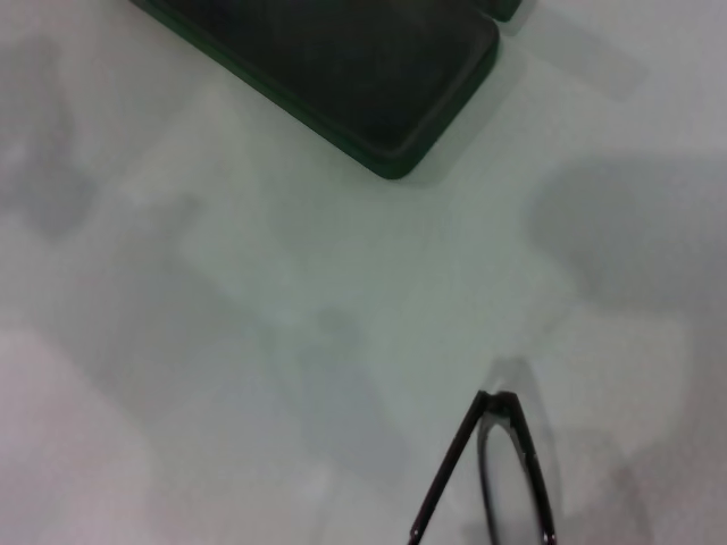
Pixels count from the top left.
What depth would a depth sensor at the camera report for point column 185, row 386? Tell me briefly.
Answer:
Looks like 22.8 centimetres.
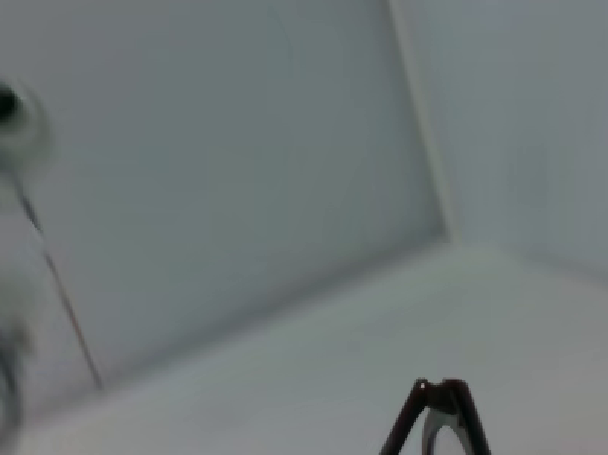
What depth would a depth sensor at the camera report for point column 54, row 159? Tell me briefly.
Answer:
Looks like 78.8 centimetres.
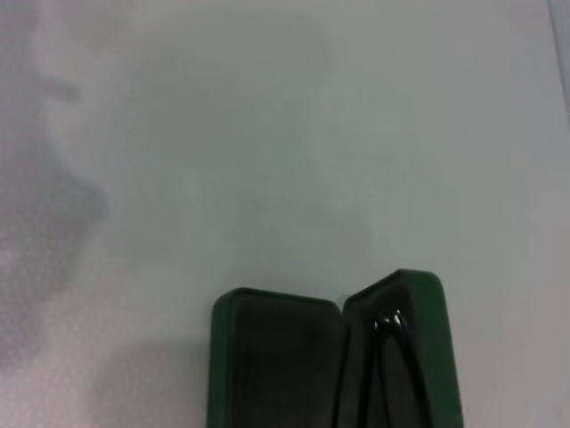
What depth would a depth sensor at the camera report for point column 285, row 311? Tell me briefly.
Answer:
Looks like 23.3 centimetres.
